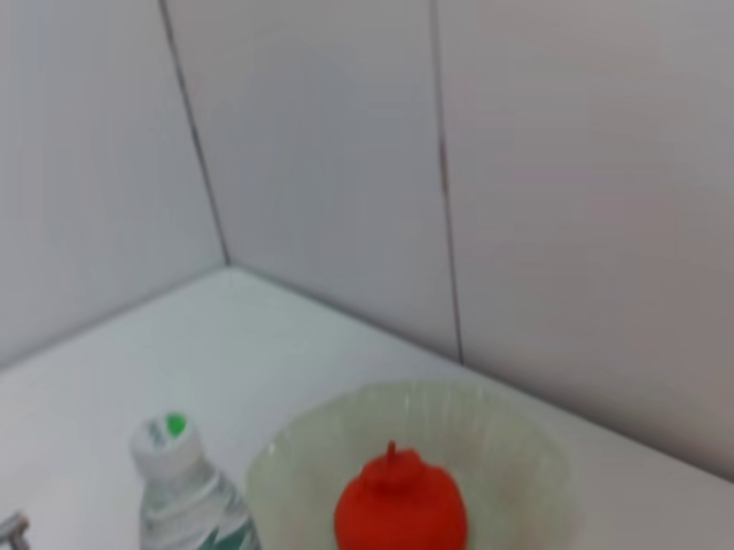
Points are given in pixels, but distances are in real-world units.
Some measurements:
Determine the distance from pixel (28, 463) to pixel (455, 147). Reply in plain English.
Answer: I get 47.0 centimeters.
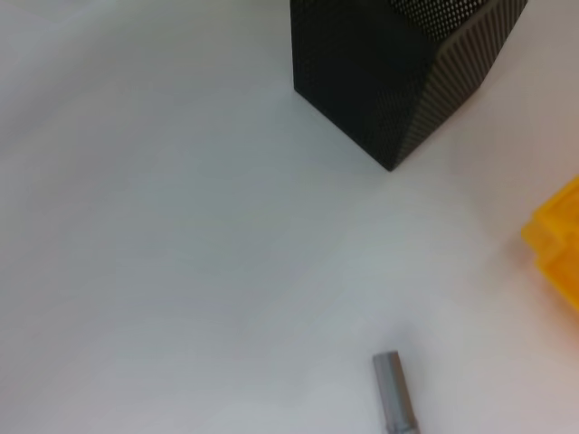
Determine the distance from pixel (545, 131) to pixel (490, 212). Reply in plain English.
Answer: I get 5.5 centimeters.
